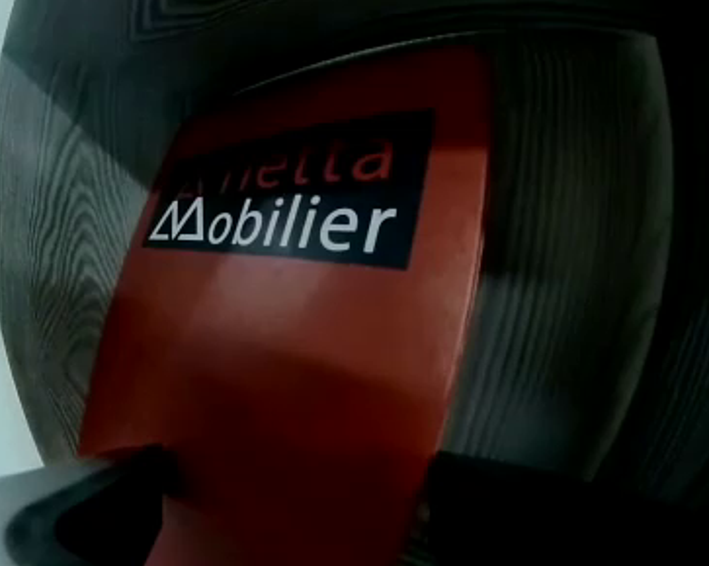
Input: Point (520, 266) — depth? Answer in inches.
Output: roughly 4.4 inches
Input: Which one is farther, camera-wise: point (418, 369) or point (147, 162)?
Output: point (147, 162)
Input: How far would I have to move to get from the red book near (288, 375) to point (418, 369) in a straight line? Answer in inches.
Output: roughly 1.6 inches
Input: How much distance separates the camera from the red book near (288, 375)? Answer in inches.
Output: roughly 3.6 inches
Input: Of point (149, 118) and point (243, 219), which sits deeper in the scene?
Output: point (149, 118)
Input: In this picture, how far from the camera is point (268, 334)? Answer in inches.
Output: roughly 3.8 inches
